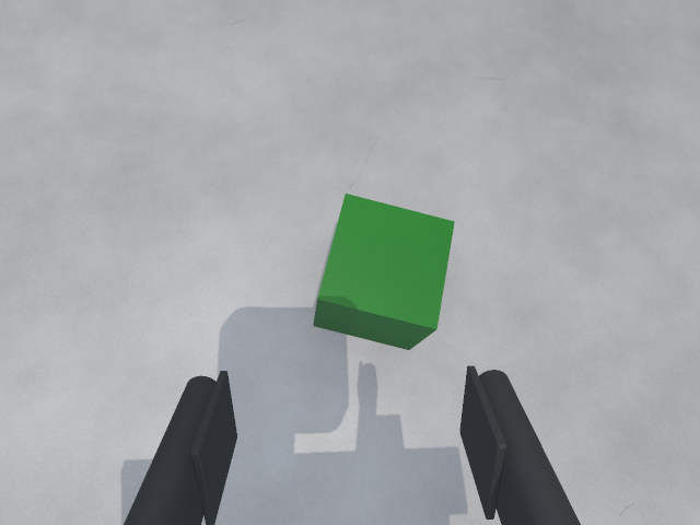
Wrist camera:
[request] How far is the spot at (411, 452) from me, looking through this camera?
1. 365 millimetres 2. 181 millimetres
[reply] 2
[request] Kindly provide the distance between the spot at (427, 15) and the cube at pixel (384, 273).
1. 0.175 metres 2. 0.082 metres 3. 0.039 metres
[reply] 1
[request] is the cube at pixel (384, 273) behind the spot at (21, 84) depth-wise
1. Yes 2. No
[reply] 2
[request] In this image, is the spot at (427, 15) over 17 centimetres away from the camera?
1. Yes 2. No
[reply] 1
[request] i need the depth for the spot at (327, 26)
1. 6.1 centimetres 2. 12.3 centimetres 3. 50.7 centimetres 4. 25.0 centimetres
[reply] 4
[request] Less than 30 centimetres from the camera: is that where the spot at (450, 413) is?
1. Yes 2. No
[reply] 1
